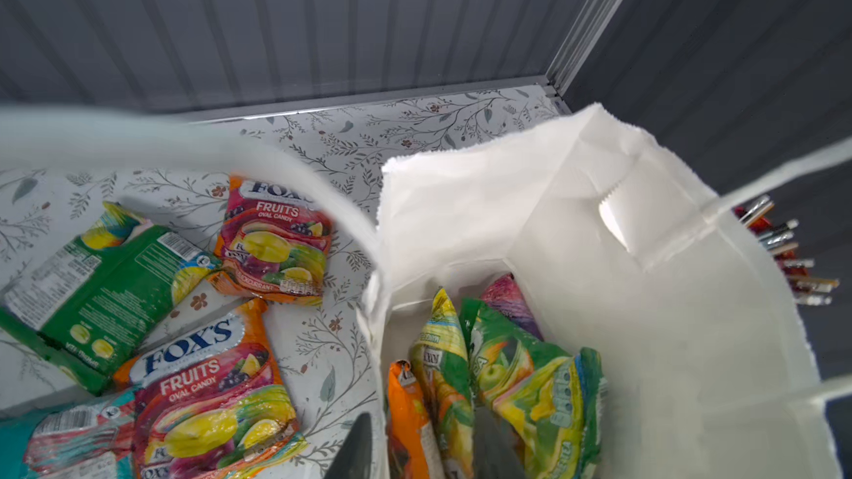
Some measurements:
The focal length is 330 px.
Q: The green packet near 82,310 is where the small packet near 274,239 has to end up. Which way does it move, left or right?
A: left
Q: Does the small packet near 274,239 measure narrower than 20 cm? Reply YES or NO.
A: YES
